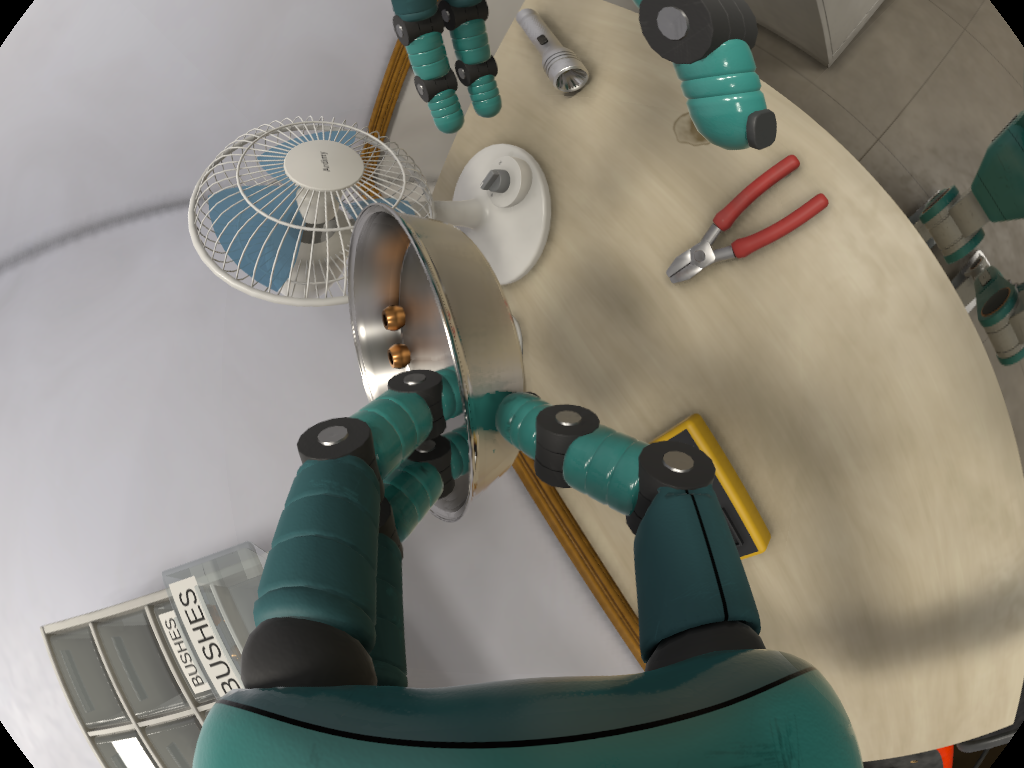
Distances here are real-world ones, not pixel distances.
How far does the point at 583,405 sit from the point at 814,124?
41.7cm

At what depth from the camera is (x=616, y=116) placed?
317mm

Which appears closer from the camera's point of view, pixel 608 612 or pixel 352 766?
pixel 352 766

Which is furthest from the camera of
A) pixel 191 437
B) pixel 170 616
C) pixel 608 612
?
pixel 608 612

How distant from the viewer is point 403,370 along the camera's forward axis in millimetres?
233

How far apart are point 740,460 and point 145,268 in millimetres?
973

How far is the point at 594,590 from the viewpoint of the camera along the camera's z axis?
1.654ft

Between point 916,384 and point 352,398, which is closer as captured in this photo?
point 916,384

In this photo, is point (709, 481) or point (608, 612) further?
point (608, 612)

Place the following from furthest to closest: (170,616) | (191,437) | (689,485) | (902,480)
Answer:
(191,437) → (902,480) → (170,616) → (689,485)

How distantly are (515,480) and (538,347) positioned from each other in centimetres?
21.2

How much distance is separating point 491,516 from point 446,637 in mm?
189

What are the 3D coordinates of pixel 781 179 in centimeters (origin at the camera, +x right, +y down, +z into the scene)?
(22.9, -17.4, 22.1)

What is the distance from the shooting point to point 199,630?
4.25 inches

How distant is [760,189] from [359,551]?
0.353m

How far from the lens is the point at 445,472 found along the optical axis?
11.2cm

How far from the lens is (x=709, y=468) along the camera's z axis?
0.079 meters

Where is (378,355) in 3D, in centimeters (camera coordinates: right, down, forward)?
(-8.6, -1.8, 22.7)

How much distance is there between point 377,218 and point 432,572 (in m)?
0.433

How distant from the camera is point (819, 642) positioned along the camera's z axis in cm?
25.7

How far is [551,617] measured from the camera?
0.463m

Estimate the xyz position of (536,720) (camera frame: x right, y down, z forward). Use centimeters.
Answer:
(0.2, 3.0, 2.3)

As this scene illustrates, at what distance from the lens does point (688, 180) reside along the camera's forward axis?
0.290 m
